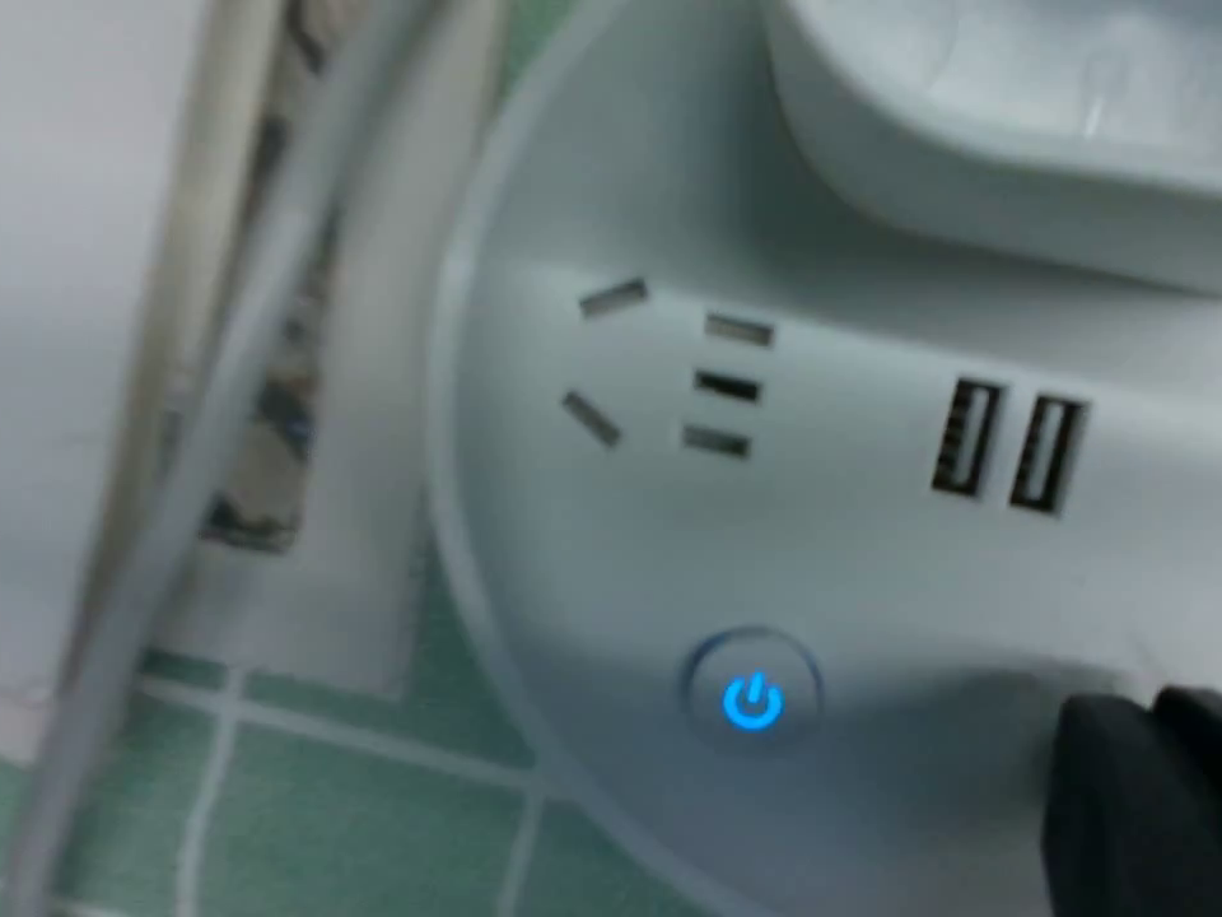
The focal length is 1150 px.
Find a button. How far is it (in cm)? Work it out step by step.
Pixel: (752, 689)
Opposite edges: (685, 689), (820, 689)
Size in pixels = 820 − 685 = 135 px
True size ≈ 1.5 cm
Depth = focal length × true size ÷ size in pixels = 1150 × 1.5 ÷ 135 = 12.8 cm
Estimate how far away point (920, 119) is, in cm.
6.8
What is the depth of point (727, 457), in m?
0.129
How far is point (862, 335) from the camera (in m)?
0.125
